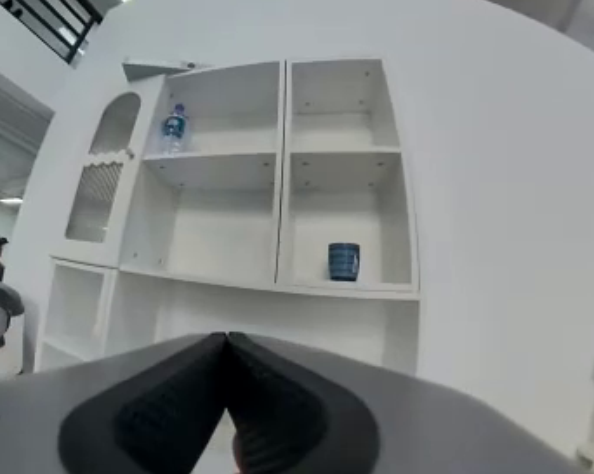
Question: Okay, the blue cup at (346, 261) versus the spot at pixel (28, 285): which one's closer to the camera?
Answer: blue cup at (346, 261)

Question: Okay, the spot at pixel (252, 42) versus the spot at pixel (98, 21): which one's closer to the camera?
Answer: spot at pixel (252, 42)

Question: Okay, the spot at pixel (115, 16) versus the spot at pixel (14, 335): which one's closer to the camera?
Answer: spot at pixel (14, 335)

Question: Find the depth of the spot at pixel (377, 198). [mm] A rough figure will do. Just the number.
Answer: 793

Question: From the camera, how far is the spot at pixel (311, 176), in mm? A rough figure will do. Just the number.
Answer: 714

